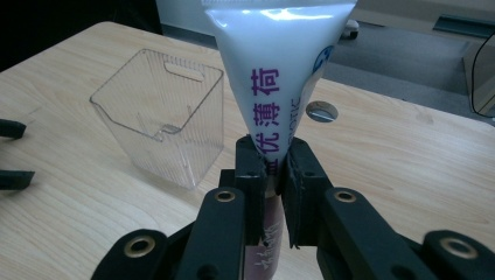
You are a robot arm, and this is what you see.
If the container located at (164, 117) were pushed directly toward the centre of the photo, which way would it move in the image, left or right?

right

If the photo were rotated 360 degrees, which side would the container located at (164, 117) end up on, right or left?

left

